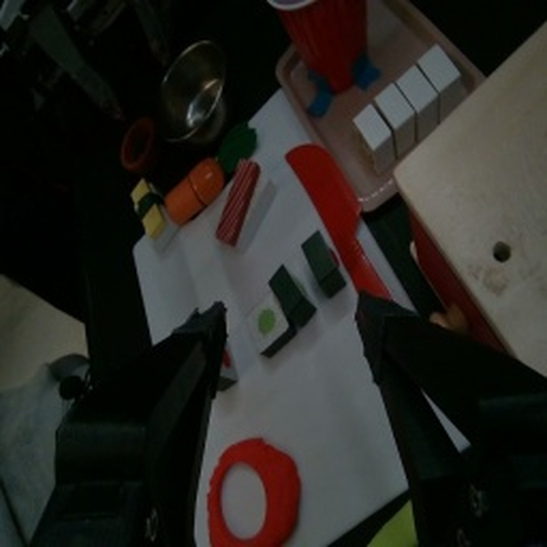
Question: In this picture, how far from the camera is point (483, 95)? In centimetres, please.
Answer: Close to 19.6 centimetres.

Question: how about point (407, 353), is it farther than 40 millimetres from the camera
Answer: Yep.

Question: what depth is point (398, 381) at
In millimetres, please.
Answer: I'd estimate 118 millimetres.

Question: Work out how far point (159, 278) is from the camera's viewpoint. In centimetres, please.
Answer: 43.1 centimetres, roughly.

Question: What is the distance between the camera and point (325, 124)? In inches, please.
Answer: Its depth is about 14.5 inches.

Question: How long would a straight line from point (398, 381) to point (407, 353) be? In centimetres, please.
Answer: 2.0 centimetres

